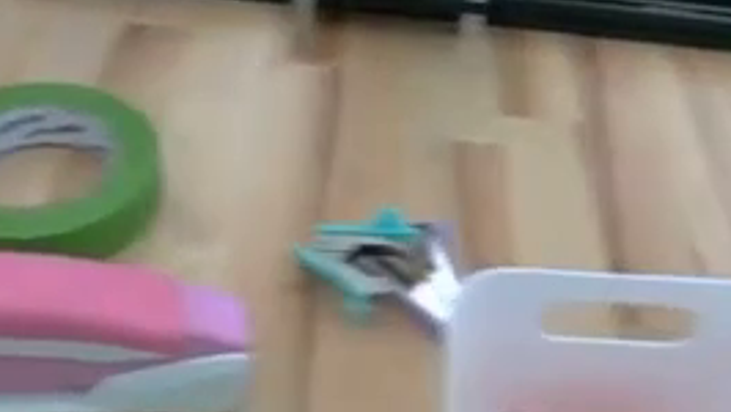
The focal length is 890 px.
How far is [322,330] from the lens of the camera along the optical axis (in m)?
0.385

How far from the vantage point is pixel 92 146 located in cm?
45.5

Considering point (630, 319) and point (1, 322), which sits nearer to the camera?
point (1, 322)

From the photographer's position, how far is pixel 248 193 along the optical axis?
0.451 m

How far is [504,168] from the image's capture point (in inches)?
19.29

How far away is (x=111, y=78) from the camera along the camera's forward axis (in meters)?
0.514

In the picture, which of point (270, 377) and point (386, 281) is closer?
point (270, 377)

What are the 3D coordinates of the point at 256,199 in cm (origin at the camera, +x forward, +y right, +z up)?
(44.8, -5.5, 0.3)

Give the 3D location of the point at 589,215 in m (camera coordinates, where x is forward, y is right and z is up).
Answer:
(0.470, 0.112, -0.006)

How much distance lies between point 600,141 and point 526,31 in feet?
0.390

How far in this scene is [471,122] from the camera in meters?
0.520

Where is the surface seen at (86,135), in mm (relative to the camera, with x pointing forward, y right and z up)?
(453, -144, 36)

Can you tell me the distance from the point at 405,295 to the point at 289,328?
5.3 centimetres

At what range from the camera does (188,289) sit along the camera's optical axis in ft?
1.078

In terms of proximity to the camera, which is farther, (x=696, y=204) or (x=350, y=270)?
(x=696, y=204)

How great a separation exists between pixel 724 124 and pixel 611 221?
0.128 metres

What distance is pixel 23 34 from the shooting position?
53.9 centimetres

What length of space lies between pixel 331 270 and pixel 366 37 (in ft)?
0.754

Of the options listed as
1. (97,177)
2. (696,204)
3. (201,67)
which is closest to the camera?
(97,177)

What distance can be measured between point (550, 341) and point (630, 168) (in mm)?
202

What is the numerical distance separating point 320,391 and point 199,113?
20.1 centimetres

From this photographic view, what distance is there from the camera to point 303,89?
1.733 feet

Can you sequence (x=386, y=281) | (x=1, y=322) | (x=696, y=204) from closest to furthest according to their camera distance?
(x=1, y=322), (x=386, y=281), (x=696, y=204)
